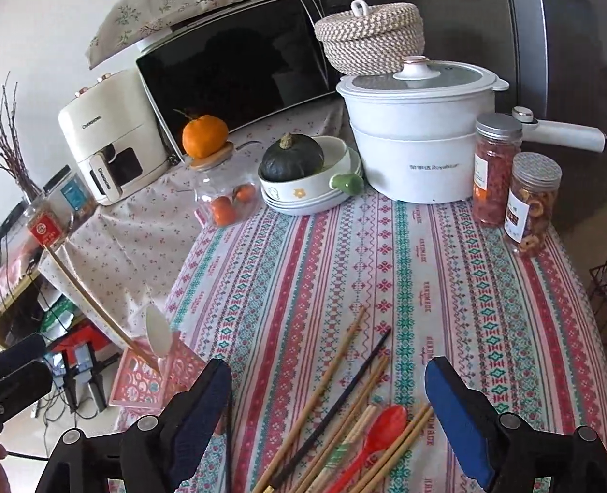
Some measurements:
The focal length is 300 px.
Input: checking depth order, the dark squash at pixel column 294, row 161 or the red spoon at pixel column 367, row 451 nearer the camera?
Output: The red spoon.
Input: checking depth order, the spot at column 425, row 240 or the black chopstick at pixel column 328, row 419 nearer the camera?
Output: The black chopstick at pixel column 328, row 419.
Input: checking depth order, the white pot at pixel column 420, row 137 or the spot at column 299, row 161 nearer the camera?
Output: The white pot at pixel column 420, row 137.
